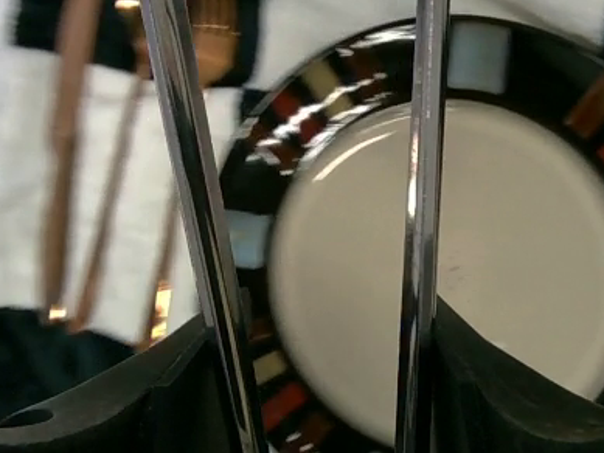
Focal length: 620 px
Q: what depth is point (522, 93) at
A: 238mm
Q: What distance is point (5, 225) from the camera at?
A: 353mm
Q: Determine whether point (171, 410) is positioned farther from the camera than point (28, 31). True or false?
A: False
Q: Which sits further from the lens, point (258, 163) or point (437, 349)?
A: Point (258, 163)
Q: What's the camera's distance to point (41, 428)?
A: 71mm
